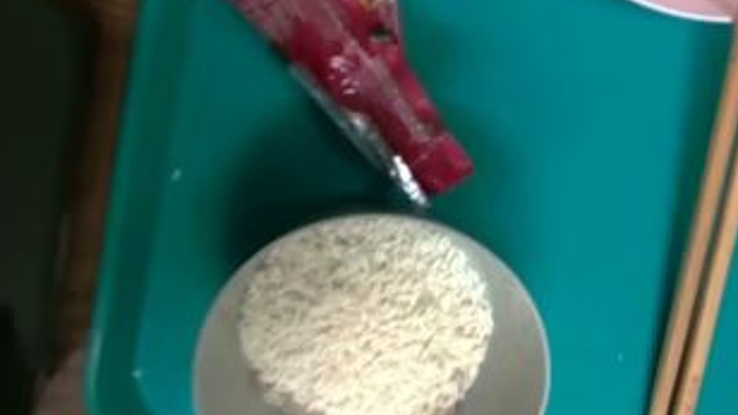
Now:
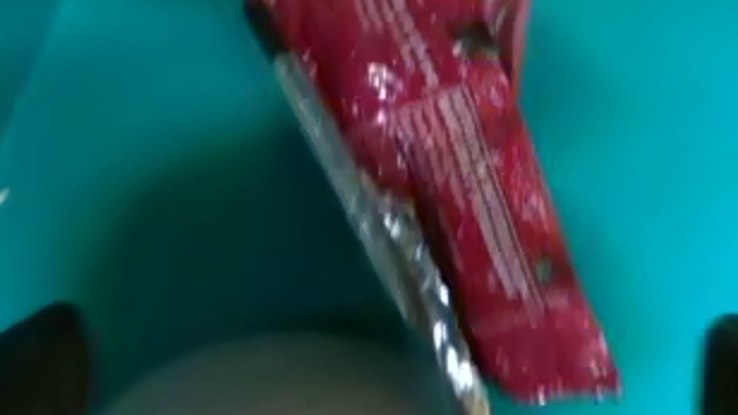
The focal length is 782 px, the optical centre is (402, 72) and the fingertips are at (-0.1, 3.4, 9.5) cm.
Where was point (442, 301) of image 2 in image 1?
[382, 157]
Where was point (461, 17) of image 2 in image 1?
[370, 24]
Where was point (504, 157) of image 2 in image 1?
[403, 83]
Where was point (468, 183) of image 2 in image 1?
[391, 99]
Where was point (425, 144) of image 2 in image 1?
[368, 87]
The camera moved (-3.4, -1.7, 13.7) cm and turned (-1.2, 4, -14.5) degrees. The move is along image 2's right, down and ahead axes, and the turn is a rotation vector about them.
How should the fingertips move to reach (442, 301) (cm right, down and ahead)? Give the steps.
In image 1: (382, 157)
Lens distortion: small
Corrected for the turn = (382, 157) rotated by (1.2, -4, 14.5) degrees = (309, 126)
Disparity in y = 126 - 301 = -175 px
Pixels from centre = 126 - 72 = 54 px
Depth = (focal length * move down - pixels from centre * move ahead) / disparity = (782 * (-1.7) - 54 * 13.7) / (-175) = (-1329.4 - 739.8) / (-175) = -2069.2 / (-175) = 11.8 cm
Right of the camera = (x - centre x) * depth / focal length = (442 - 402) * 11.8 / 782 = 0.6 cm
Down from the camera = (y - centre y) * depth / focal length = (301 - 72) * 11.8 / 782 = 3.5 cm
From the fingertips = (right, down, depth) - fingertips = (0.6, 3.5, 11.8) - (-0.1, 3.4, 9.5) = (0.7, 0.1, 2.3) cm
Between the fingers? no
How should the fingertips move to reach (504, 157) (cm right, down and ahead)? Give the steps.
In image 1: (403, 83)
Lens distortion: small
Corrected for the turn = (403, 83) rotated by (1.2, -4, 14.5) degrees = (348, 60)
Disparity in x = 348 - 504 = -156 px
Pixels from centre = 348 - 402 = -54 px
Depth = (focal length * move right - pixels from centre * move ahead) / disparity = (782 * (-3.4) - (-54) * 13.7) / (-156) = (-2658.8 - (-739.8)) / (-156) = -1919 / (-156) = 12.3 cm
Right of the camera = (x - centre x) * depth / focal length = (504 - 402) * 12.3 / 782 = 1.6 cm
Down from the camera = (y - centre y) * depth / focal length = (157 - 72) * 12.3 / 782 = 1.3 cm
From the fingertips = (right, down, depth) - fingertips = (1.6, 1.3, 12.3) - (-0.1, 3.4, 9.5) = (1.7, -2.1, 2.8) cm
Between the fingers? no
